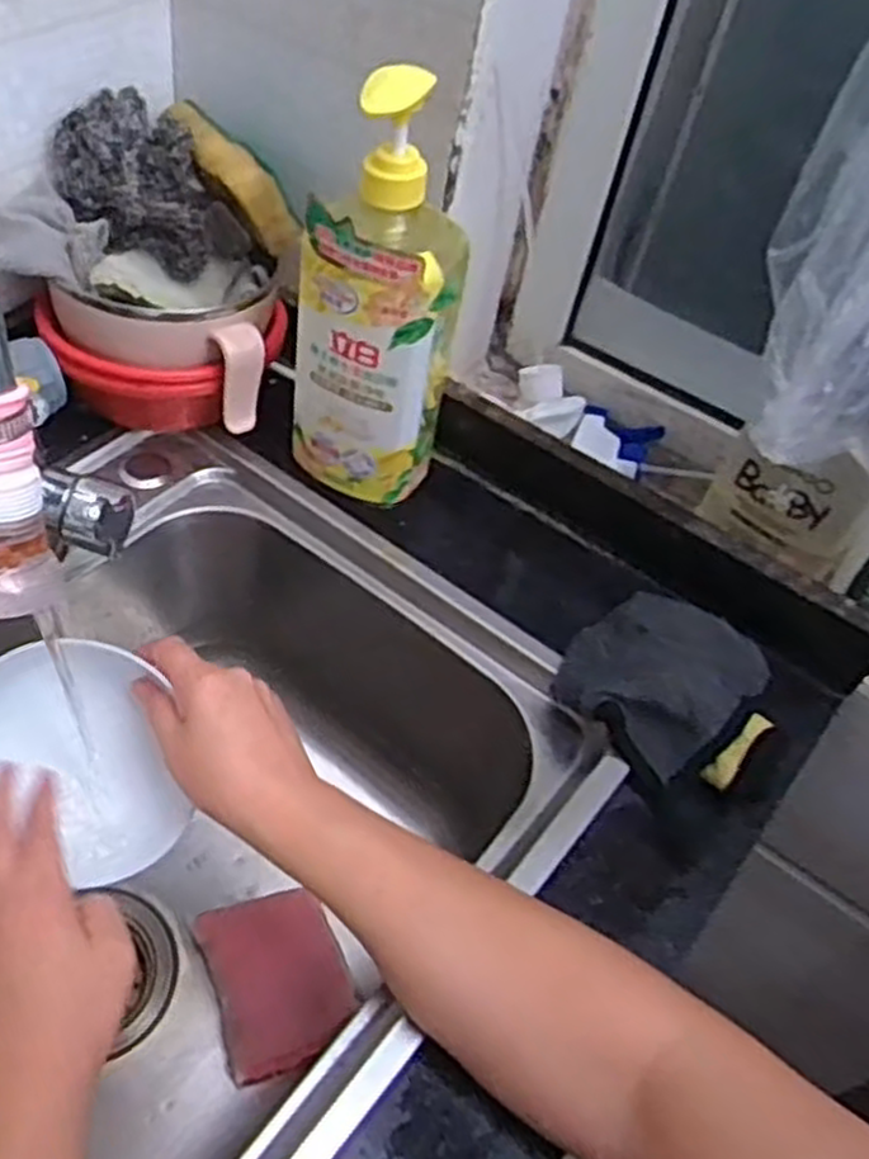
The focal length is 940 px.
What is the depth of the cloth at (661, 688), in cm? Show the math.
Edge pixels: (584, 627), (715, 747)
Physical size ~ 10.4 cm
Size in the image = sqrt((715 - 584)**2 + (747 - 627)**2) = 178 px
Depth = focal length * physical size / size in the image = 940 * 10.4 / 178 = 54.9 cm
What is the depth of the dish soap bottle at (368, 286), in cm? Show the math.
Edge pixels: (408, 64), (354, 499)
Physical size ~ 26.6 cm
Size in the image = sqrt((408 - 354)**2 + (499 - 64)**2) = 438 px
Depth = focal length * physical size / size in the image = 940 * 26.6 / 438 = 57.1 cm
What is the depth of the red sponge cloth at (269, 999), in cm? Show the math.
Edge pixels: (255, 898), (300, 1070)
Physical size ~ 11.7 cm
Size in the image = sqrt((300 - 255)**2 + (1070 - 898)**2) = 178 px
Depth = focal length * physical size / size in the image = 940 * 11.7 / 178 = 61.8 cm
